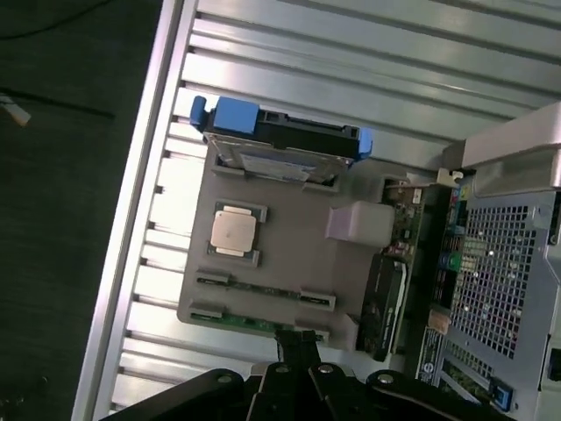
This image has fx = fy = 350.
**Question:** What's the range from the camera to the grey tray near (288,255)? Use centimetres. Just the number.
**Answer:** 37

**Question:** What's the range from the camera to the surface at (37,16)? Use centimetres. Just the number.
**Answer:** 125

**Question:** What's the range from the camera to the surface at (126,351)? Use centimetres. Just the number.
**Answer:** 37

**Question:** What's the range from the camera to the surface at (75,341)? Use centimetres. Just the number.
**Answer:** 119

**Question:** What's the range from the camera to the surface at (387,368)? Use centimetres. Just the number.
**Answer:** 38

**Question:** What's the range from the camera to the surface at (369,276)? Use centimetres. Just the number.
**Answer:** 34

